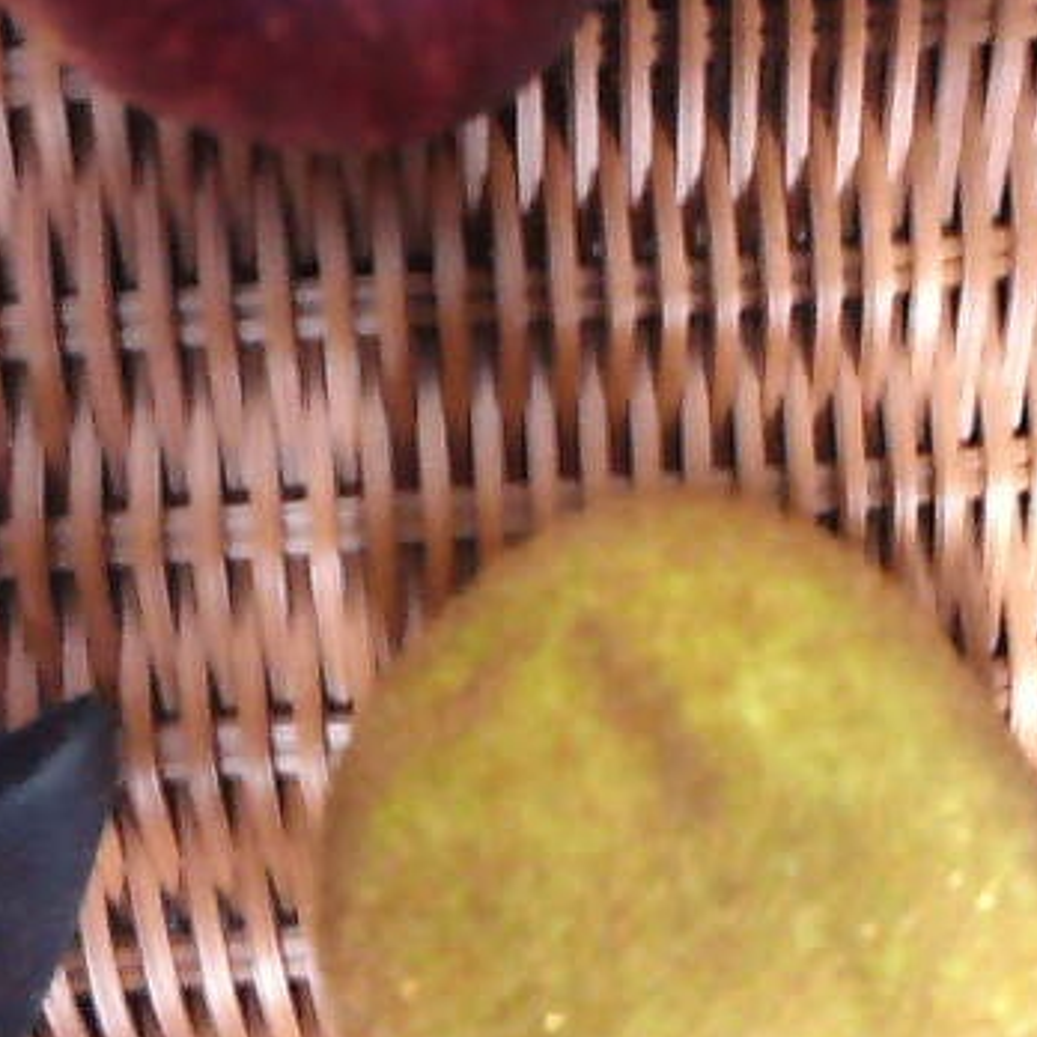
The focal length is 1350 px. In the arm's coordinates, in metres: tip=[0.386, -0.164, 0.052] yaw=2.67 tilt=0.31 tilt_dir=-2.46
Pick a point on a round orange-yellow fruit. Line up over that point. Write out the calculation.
Round orange-yellow fruit: pixel (719, 832)
Going straight down, the gripper lands at: (632, 726)
Offset right in the image ≈ 0.002 m
Offset up in the image ≈ 0.003 m
Image right, in the arm's axes = (cos(yaw), sin(yaw)) = (cos(2.67), sin(2.67)) = (-0.891, 0.454)
Image up, in the arm's axes = (-sin(yaw), cos(yaw)) = (-0.454, -0.891)
Move = offset right * image right + offset up * image up = 0.002 * (-0.891, 0.454) + 0.003 * (-0.454, -0.891) = (-0.003, -0.002) m
Target = tip + move = (0.386, -0.164) + (-0.003, -0.002) = (0.383, -0.166) m
Distance to move = sqrt((-0.003)^2 + (-0.002)^2) = 0.004 m
Lined up to begin with (within 0.02 m)? 0.004 < 0.02, so yes
